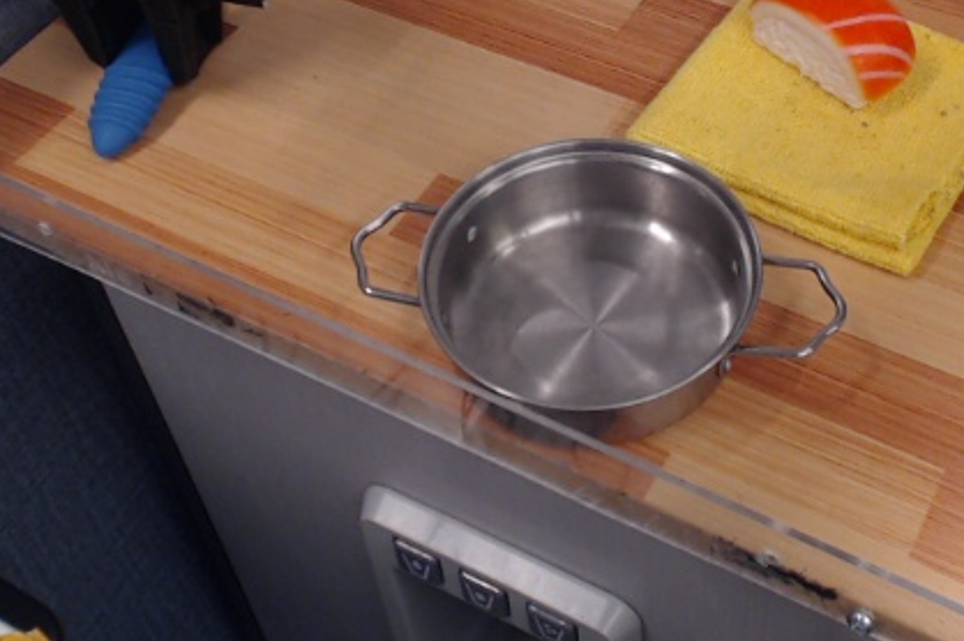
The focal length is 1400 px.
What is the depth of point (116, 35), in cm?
50.2
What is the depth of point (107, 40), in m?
0.50
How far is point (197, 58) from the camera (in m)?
0.49
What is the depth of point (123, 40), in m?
0.51
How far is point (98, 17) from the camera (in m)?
0.49
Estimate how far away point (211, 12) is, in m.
0.50
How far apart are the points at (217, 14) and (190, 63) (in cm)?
2.2
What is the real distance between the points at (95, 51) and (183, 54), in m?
0.04
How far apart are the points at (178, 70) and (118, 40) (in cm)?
3.0
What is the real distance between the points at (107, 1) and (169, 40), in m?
0.03
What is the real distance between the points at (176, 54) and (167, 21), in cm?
1.6
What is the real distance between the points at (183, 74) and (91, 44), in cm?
3.4
